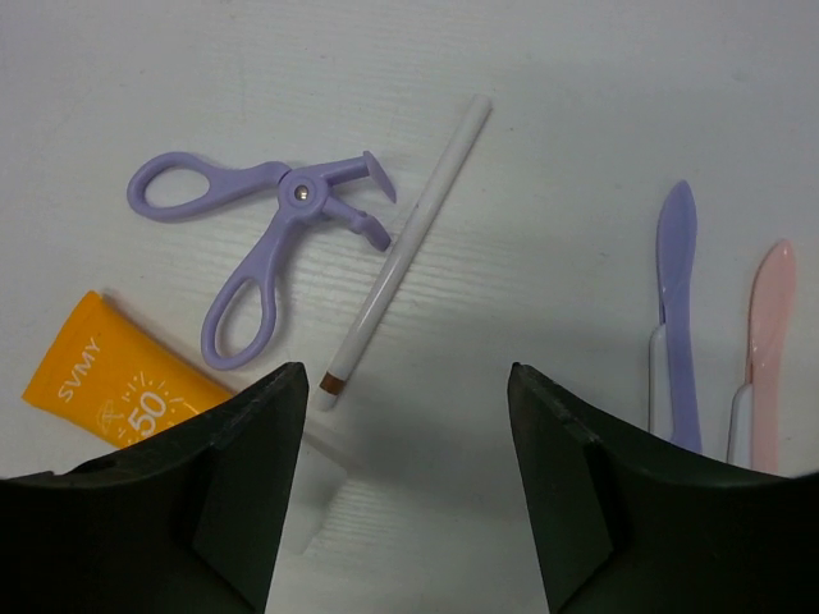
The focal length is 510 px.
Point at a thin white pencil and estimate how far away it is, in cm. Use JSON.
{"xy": [407, 250], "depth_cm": 18.0}
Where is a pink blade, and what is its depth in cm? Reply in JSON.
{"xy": [765, 333], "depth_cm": 17.3}
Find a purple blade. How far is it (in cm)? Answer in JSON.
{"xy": [675, 294], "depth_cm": 17.5}
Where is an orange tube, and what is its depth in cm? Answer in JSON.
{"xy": [115, 384], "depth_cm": 17.1}
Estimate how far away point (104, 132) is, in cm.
19.1
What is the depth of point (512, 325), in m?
0.18
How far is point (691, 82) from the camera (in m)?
0.18
